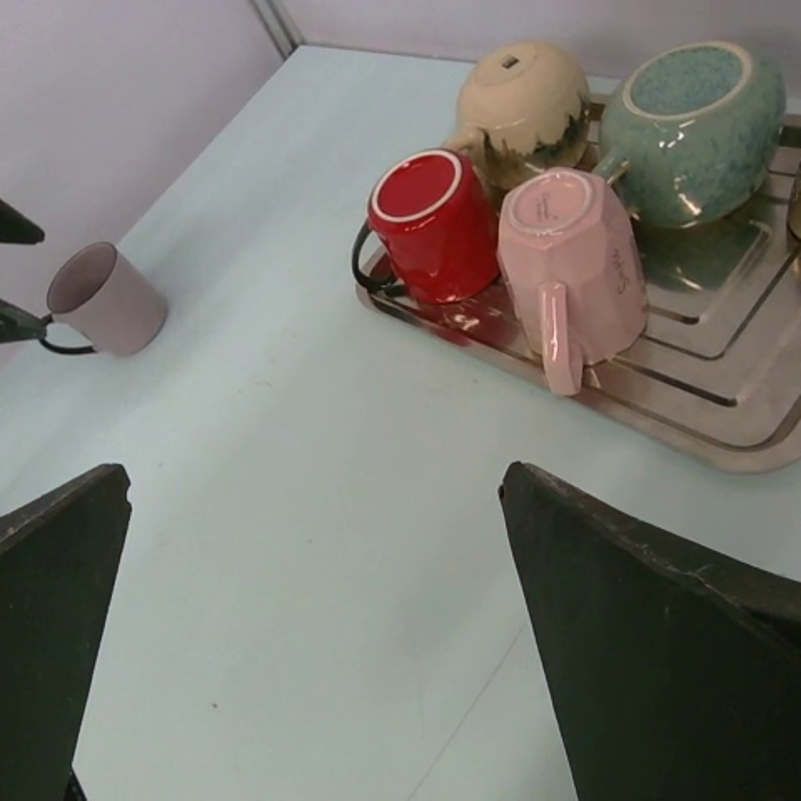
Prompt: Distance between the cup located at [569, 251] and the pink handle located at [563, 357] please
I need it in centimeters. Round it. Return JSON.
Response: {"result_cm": 6}

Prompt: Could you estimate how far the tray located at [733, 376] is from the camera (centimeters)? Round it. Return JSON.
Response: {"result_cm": 38}

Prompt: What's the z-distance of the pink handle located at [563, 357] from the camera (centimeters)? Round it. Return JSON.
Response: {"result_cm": 38}

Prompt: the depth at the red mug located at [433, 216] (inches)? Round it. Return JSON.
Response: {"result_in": 18}

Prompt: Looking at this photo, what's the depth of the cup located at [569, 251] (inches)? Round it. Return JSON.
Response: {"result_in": 14}

